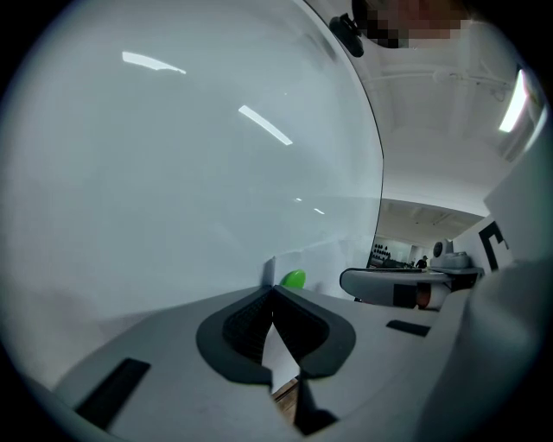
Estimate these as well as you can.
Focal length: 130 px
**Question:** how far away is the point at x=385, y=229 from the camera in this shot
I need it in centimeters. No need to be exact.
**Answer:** 453 centimeters

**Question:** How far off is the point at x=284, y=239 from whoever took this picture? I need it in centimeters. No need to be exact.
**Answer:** 11 centimeters

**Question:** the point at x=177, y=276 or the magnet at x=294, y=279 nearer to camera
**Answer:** the point at x=177, y=276

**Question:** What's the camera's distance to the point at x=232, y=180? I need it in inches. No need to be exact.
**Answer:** 3 inches

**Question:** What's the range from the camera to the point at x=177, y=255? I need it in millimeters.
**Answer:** 62 millimeters

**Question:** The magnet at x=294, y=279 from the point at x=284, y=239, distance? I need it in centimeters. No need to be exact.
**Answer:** 4 centimeters

